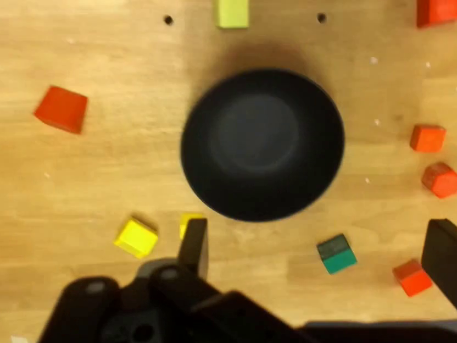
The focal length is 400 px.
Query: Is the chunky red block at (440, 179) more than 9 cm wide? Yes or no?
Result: no
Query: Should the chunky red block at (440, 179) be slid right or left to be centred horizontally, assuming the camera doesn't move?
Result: left
